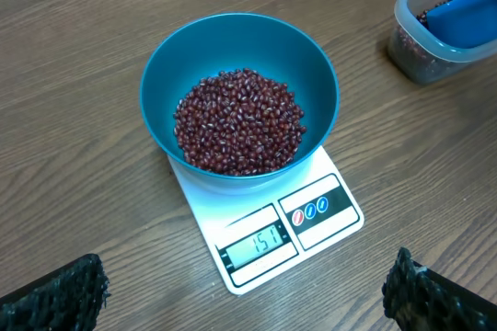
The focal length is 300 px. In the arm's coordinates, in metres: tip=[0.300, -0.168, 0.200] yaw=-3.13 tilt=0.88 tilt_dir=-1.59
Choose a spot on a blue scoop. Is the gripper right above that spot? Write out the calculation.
Blue scoop: at (468, 22)
Spot straight below the gripper: (240, 290)
Offset right in the picture ≈ 0.249 m
Offset up in the picture ≈ 0.279 m
Picture right, in the arm's axes = (cos(yaw), sin(yaw)) = (cos(-3.13), sin(-3.13)) = (-1.000, -0.012)
Picture up, in the arm's axes = (-sin(yaw), cos(yaw)) = (0.012, -1.000)
Move = offset right × picture right + offset up × picture up = 0.249 × (-1.000, -0.012) + 0.279 × (0.012, -1.000) = (-0.246, -0.282) m
New position = tip + move = (0.300, -0.168) + (-0.246, -0.282) = (0.054, -0.450) m
Distance to move = √((-0.246)² + (-0.282)²) = 0.374 m
Lined up (within 0.02 m)? 0.374 ≥ 0.02, so no
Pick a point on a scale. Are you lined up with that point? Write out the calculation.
Scale: at (270, 223)
Spot straight below the gripper: (240, 290)
Offset right in the picture ≈ 0.028 m
Offset up in the picture ≈ 0.061 m
Picture right, in the arm's axes = (cos(yaw), sin(yaw)) = (cos(-3.13), sin(-3.13)) = (-1.000, -0.012)
Picture up, in the arm's axes = (-sin(yaw), cos(yaw)) = (0.012, -1.000)
Move = offset right × picture right + offset up × picture up = 0.028 × (-1.000, -0.012) + 0.061 × (0.012, -1.000) = (-0.027, -0.061) m
New position = tip + move = (0.300, -0.168) + (-0.027, -0.061) = (0.273, -0.229) m
Distance to move = √((-0.027)² + (-0.061)²) = 0.067 m
Lined up (within 0.02 m)? 0.067 ≥ 0.02, so no
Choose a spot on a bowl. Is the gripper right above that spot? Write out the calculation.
Bowl: at (236, 40)
Spot straight below the gripper: (240, 290)
Offset right in the picture ≈ -0.010 m
Offset up in the picture ≈ 0.231 m
Picture right, in the arm's axes = (cos(yaw), sin(yaw)) = (cos(-3.13), sin(-3.13)) = (-1.000, -0.012)
Picture up, in the arm's axes = (-sin(yaw), cos(yaw)) = (0.012, -1.000)
Move = offset right × picture right + offset up × picture up = -0.010 × (-1.000, -0.012) + 0.231 × (0.012, -1.000) = (0.013, -0.231) m
New position = tip + move = (0.300, -0.168) + (0.013, -0.231) = (0.313, -0.399) m
Distance to move = √(0.013² + (-0.231)²) = 0.231 m
Lined up (within 0.02 m)? 0.231 ≥ 0.02, so no
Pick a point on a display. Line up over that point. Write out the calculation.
Display: at (263, 242)
Spot straight below the gripper: (240, 290)
Offset right in the picture ≈ 0.022 m
Offset up in the picture ≈ 0.044 m
Picture right, in the arm's axes = (cos(yaw), sin(yaw)) = (cos(-3.13), sin(-3.13)) = (-1.000, -0.012)
Picture up, in the arm's axes = (-sin(yaw), cos(yaw)) = (0.012, -1.000)
Move = offset right × picture right + offset up × picture up = 0.022 × (-1.000, -0.012) + 0.044 × (0.012, -1.000) = (-0.021, -0.044) m
New position = tip + move = (0.300, -0.168) + (-0.021, -0.044) = (0.279, -0.212) m
Distance to move = √((-0.021)² + (-0.044)²) = 0.049 m
Lined up before moving (within 0.02 m)? 0.049 ≥ 0.02, so no
